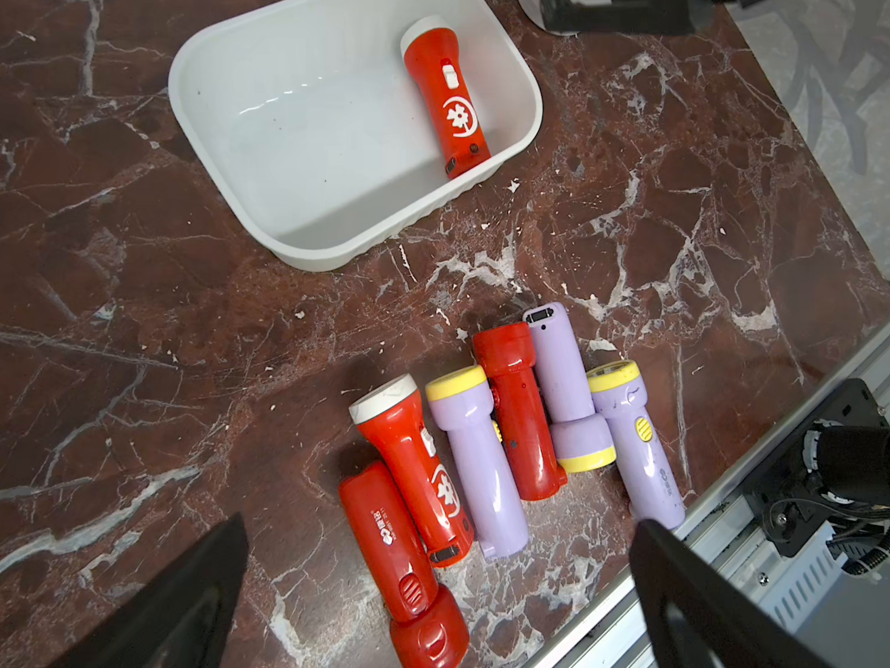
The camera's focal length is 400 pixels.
If I wanted my jaws lined up with the red flashlight located at column 504, row 347, how far would I slide sideways? Use a full sentence. -> The off-center distance of the red flashlight located at column 504, row 347 from the gripper centerline is 5.0 centimetres right.
how far is the shallow white plastic tub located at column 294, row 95 off the gripper centerline, left or right? Use a full sentence. -> The left/right displacement of the shallow white plastic tub relative to the tool tip is 11.5 centimetres left.
How much reach is still needed along the approach axis to get level with the shallow white plastic tub? Use a full sentence. -> The shallow white plastic tub lies ahead of the gripper tips, along the gripper axis, by 30.4 centimetres.
Depth of the red flashlight located at column 504, row 347 from the viewer? Use a full sentence. -> As far as I can tell, the red flashlight located at column 504, row 347 is 29.1 centimetres from the camera.
